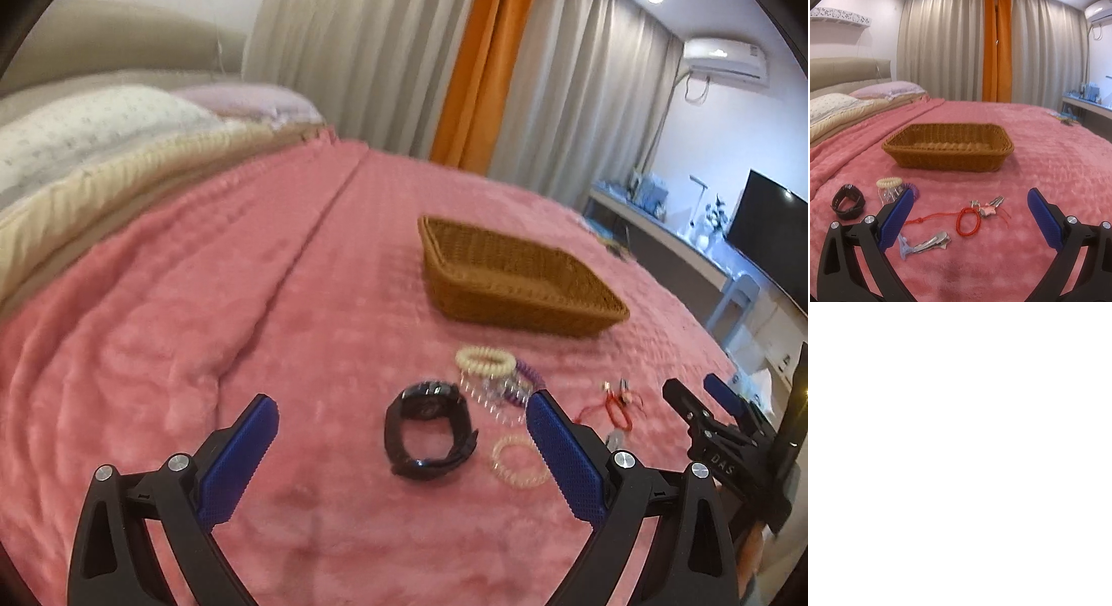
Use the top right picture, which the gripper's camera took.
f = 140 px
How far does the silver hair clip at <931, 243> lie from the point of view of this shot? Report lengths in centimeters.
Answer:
14.7 cm
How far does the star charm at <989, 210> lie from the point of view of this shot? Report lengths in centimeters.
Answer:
19.2 cm
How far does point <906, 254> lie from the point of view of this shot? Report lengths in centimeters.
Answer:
13.3 cm
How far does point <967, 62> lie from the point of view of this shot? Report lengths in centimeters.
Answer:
172.7 cm
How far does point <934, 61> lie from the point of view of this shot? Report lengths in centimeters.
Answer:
178.8 cm
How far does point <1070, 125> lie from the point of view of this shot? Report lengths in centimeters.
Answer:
67.7 cm
